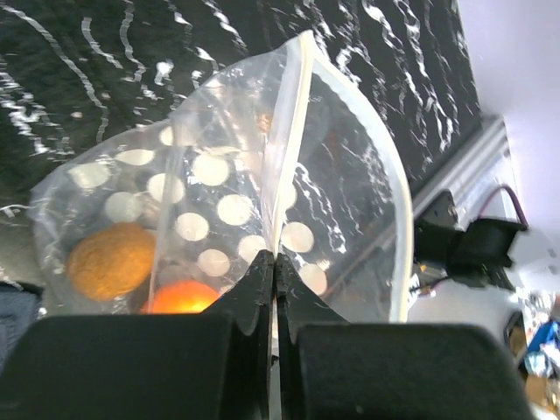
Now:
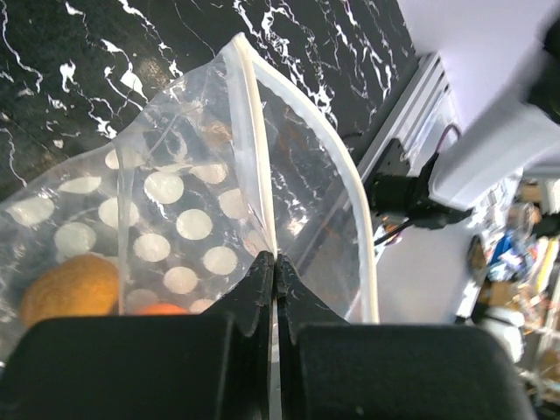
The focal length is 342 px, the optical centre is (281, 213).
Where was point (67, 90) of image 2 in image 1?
[160, 84]
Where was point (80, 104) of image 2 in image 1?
[166, 97]
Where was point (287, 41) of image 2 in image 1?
[359, 79]
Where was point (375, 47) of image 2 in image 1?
[441, 100]
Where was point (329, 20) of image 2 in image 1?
[400, 67]
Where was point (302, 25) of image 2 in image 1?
[374, 67]
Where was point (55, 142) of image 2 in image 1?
[138, 125]
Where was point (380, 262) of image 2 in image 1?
[410, 312]
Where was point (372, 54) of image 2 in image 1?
[436, 106]
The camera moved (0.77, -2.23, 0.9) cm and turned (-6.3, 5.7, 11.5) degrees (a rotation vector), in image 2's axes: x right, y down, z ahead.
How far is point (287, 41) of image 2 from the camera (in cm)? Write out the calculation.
Match in image 1: (359, 79)
Lens distortion: small
With the camera's turn undone = (359, 79) rotated by (6.3, -5.7, -11.5) degrees = (294, 26)
Disparity in y = 26 − 41 = -15 px
Pixels from centre = 26 − 213 = -187 px
Depth = (focal length × move down − pixels from centre × move ahead) / disparity = (342 × (-2.23) − (-187) × 0.9) / (-15) = (-762.66 − (-168.3)) / (-15) = -594.36 / (-15) = 39.6 cm
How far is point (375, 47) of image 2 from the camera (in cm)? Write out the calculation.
Match in image 1: (441, 100)
Lens distortion: small
With the camera's turn undone = (441, 100) rotated by (6.3, -5.7, -11.5) degrees = (379, 35)
Disparity in y = 35 − 47 = -12 px
Pixels from centre = 35 − 213 = -178 px
Depth = (focal length × move down − pixels from centre × move ahead) / disparity = (342 × (-2.23) − (-178) × 0.9) / (-12) = (-762.66 − (-160.2)) / (-12) = -602.46 / (-12) = 50.2 cm
